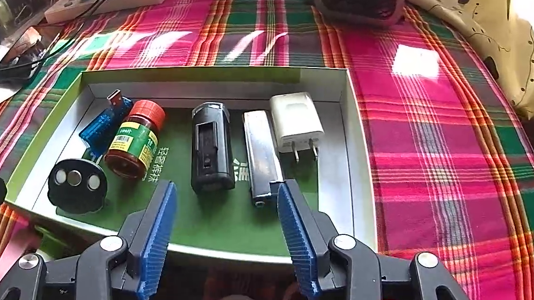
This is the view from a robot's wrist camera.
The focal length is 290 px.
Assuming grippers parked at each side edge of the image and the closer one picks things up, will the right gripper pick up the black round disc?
no
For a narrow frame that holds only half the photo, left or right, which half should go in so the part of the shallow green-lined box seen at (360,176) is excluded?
left
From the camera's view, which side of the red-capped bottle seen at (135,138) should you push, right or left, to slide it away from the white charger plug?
right
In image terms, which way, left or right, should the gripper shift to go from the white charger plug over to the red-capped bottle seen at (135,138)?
left
